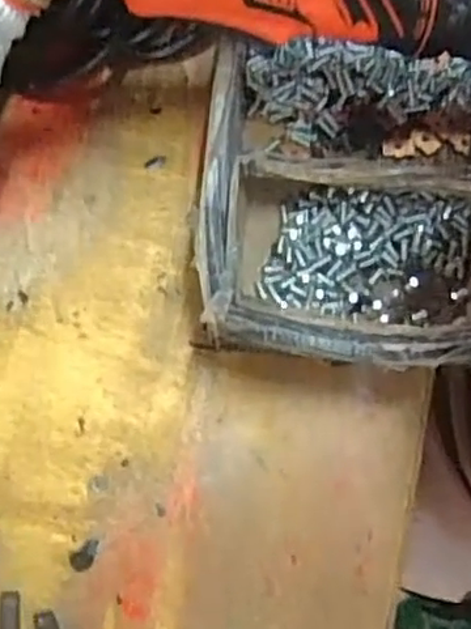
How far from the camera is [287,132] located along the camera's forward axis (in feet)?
1.639

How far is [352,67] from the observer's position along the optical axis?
500mm

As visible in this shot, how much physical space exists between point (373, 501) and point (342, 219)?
165 millimetres

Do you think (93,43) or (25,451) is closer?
(25,451)

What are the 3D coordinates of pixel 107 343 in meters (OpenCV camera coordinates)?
(-0.075, 0.017, 0.462)

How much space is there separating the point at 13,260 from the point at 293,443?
202mm

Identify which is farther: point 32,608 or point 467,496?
point 467,496

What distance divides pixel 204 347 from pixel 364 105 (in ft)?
0.611

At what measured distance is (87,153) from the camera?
49.6cm

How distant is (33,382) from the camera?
1.493ft

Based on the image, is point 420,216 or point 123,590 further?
point 420,216

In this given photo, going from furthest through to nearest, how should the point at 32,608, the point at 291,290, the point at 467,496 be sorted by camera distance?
1. the point at 467,496
2. the point at 291,290
3. the point at 32,608

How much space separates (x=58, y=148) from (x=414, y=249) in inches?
9.12

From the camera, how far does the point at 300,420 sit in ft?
1.474

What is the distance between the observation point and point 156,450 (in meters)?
0.446

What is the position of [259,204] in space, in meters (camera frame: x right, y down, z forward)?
(0.015, -0.067, 0.479)

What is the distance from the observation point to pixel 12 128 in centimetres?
50.8

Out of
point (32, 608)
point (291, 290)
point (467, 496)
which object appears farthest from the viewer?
point (467, 496)

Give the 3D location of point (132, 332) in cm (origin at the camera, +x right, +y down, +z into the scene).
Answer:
(-6.1, 1.1, 46.4)

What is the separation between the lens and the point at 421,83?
1.650ft

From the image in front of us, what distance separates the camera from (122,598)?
16.57 inches

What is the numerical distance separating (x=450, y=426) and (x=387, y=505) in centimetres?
9.8

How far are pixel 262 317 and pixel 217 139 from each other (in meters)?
0.103
